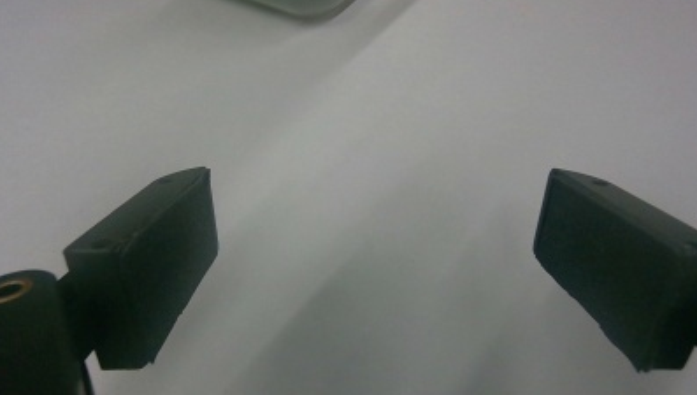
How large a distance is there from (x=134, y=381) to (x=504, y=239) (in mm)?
125

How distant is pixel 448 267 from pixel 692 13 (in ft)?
0.539

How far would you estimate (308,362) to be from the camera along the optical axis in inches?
4.41

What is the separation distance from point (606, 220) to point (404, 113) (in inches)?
3.91

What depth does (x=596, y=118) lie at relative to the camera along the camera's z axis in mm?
143

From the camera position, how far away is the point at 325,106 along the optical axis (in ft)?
0.559

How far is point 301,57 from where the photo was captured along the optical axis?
0.193m

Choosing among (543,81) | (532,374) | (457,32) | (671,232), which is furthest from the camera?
(457,32)

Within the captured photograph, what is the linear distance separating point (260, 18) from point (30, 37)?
0.533ft

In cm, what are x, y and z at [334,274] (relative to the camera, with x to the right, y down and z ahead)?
(-0.5, 2.5, 12.6)

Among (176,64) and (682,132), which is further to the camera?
(176,64)

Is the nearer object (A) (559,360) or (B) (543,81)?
(A) (559,360)

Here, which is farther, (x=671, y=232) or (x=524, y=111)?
(x=524, y=111)

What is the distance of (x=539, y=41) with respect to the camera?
0.171 meters

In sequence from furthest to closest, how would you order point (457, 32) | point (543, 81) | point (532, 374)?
point (457, 32), point (543, 81), point (532, 374)

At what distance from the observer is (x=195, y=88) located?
0.631ft

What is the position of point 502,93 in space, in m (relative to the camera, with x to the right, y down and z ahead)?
(0.064, -0.043, 0.157)

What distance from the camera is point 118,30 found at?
23.8 centimetres

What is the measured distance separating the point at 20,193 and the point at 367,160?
15.6 cm

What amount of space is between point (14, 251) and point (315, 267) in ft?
0.406

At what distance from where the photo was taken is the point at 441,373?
0.105 metres

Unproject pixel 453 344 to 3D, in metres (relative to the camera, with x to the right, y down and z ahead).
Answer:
(0.030, 0.042, 0.109)

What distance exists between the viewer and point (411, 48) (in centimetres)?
18.3
